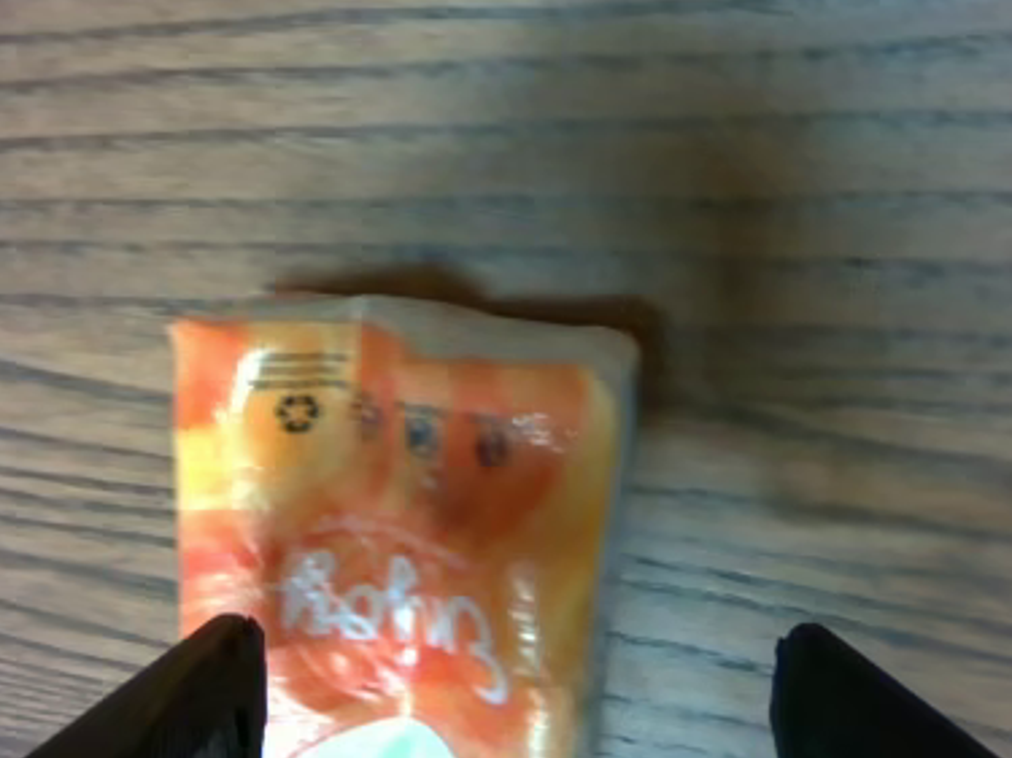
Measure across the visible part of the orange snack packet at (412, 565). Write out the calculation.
Real size: about 5.0 cm
Edge pixels: (182, 565), (603, 565)
Size in pixels = 603 - 182 = 421 px
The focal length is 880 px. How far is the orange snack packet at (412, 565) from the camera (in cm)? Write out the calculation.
Distance from the camera = focal length * real size / size in pixels = 880 * 5.0 / 421 = 10.5 cm
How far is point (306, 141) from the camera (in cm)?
11.4
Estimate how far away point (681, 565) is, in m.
0.12
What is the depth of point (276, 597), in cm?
10.1
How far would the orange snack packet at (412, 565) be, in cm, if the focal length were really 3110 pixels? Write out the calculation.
Distance from the camera = focal length * real size / size in pixels = 3110 * 5.0 / 421 = 36.9 cm
